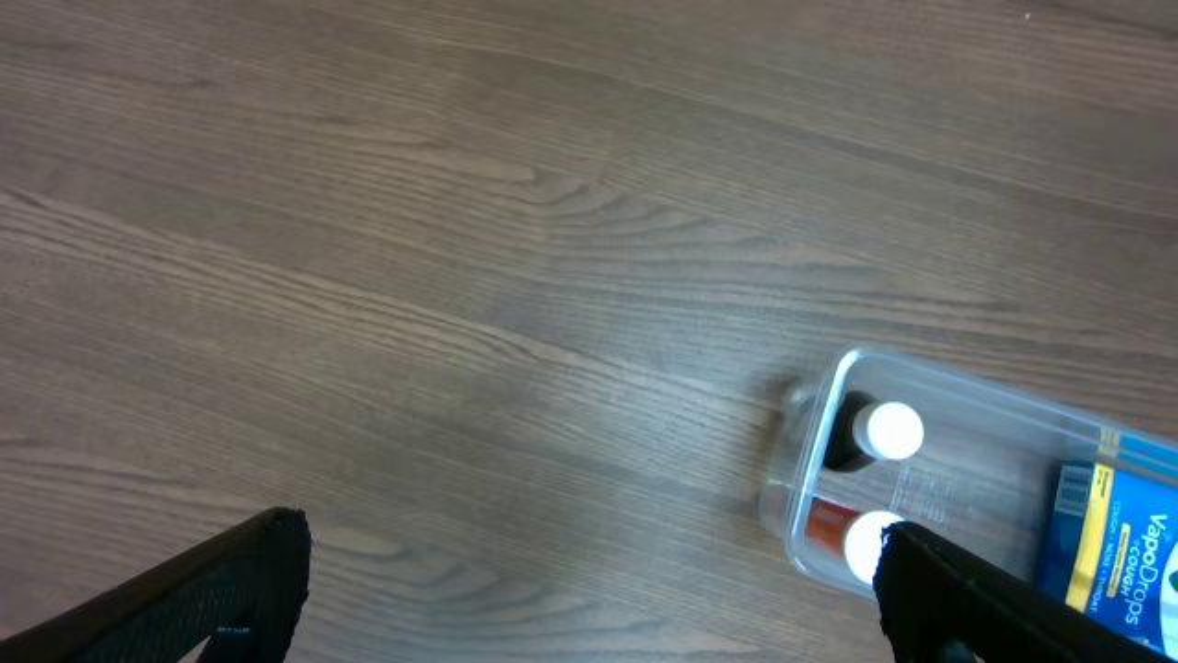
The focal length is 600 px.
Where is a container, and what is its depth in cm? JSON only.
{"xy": [970, 487], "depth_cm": 42.3}
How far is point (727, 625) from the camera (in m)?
0.40
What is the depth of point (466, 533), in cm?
40.8
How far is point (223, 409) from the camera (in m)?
0.41
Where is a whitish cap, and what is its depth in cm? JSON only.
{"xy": [889, 426], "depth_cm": 31.5}
